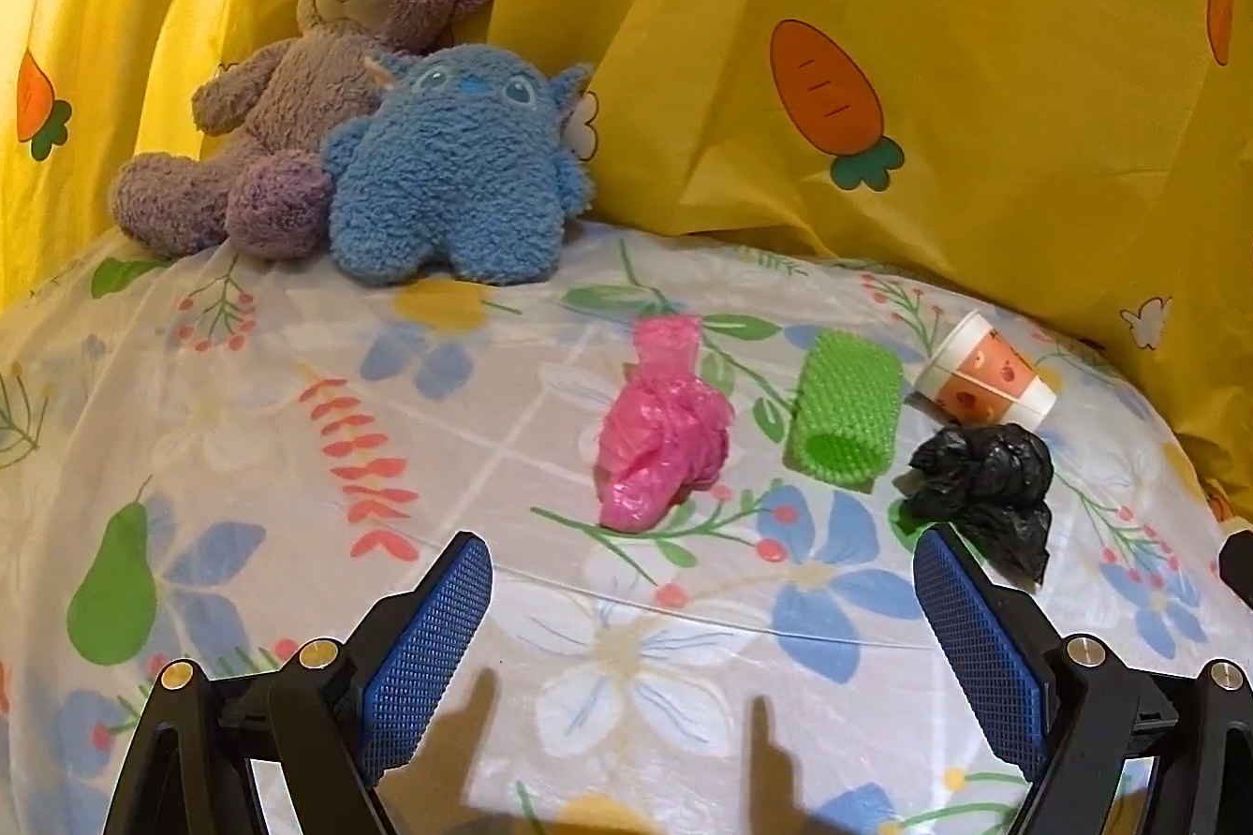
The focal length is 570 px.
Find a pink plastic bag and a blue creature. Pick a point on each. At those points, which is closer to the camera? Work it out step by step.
Pink plastic bag: at (665, 433), depth ≈ 22.7 cm
Blue creature: at (463, 171), depth ≈ 32.7 cm
Compare the depths: 22.7 < 32.7
Closer: pink plastic bag
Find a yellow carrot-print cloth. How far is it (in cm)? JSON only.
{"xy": [1118, 62], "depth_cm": 28.4}
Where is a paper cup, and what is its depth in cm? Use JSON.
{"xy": [978, 378], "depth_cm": 31.8}
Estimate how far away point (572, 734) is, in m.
0.160
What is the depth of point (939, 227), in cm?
45.8
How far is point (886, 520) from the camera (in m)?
0.273
